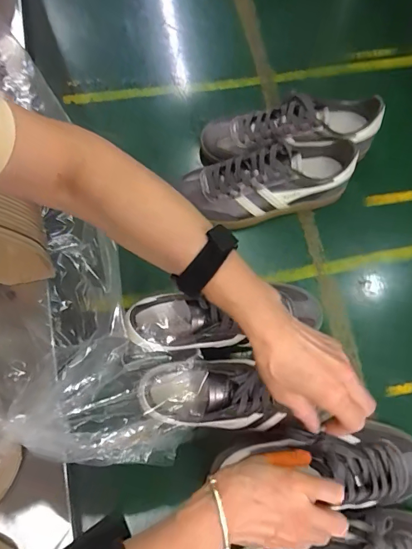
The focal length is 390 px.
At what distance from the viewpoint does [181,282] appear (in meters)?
0.345

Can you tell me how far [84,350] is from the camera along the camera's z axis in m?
0.447

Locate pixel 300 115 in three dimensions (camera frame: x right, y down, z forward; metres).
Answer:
(0.136, -0.227, 0.556)

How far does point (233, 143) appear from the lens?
0.582 metres

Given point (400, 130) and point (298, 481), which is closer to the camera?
point (298, 481)

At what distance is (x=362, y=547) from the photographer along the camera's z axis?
0.395 m

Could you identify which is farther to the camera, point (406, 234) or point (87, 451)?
point (406, 234)

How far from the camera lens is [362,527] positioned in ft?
1.424

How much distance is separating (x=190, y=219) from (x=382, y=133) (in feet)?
1.695

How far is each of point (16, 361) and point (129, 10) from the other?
2.148 ft

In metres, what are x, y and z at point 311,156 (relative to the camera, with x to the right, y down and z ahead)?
(0.154, -0.172, 0.567)

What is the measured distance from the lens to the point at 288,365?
0.330 metres

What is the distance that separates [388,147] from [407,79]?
0.120m

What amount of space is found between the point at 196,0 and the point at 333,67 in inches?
11.10

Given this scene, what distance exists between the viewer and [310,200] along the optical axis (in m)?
0.572

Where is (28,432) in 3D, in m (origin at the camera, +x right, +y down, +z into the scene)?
(-0.184, 0.164, 0.403)

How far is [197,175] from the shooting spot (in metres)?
0.558

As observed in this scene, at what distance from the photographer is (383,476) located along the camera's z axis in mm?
426

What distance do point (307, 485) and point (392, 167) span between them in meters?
0.544

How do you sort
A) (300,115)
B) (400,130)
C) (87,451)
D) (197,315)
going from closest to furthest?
(87,451)
(197,315)
(300,115)
(400,130)

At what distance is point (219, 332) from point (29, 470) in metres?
0.357

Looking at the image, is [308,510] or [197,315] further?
[197,315]

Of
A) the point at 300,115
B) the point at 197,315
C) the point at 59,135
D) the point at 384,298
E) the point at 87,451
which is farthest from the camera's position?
the point at 384,298
